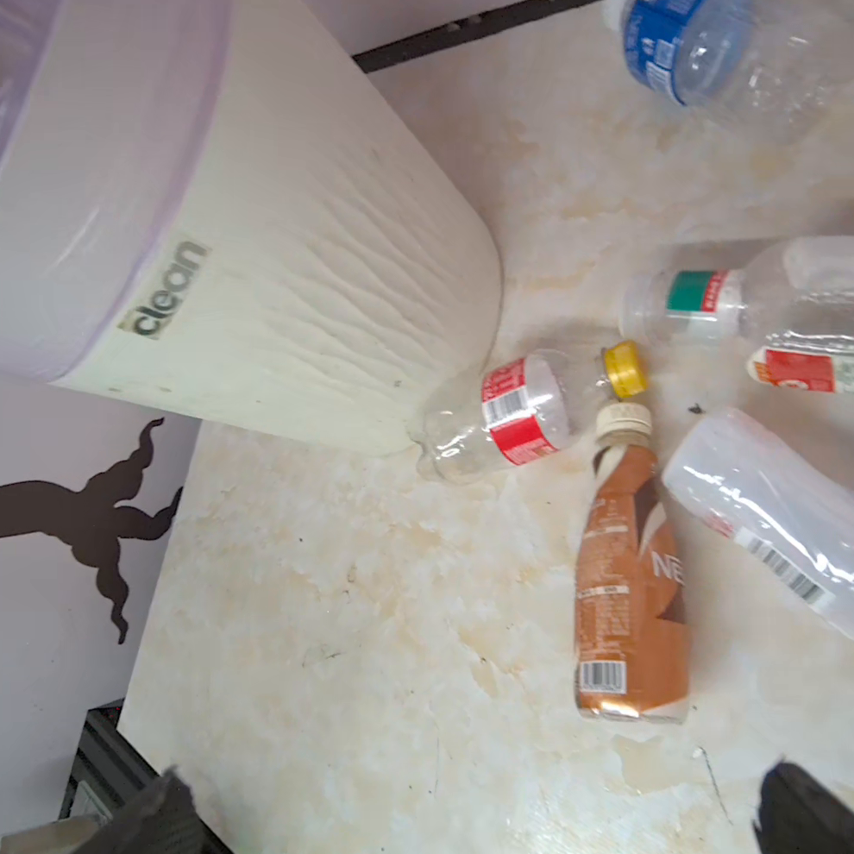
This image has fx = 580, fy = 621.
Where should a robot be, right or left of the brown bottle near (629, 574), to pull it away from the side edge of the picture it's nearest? Left
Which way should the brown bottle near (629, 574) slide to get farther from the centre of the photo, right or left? Right
